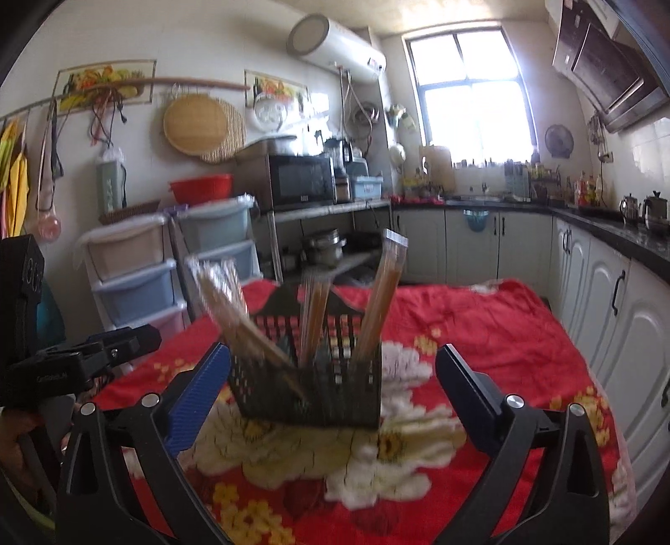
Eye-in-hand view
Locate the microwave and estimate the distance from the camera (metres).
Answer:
<300, 180>, 1.162 m
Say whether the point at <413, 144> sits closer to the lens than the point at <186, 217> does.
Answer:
No
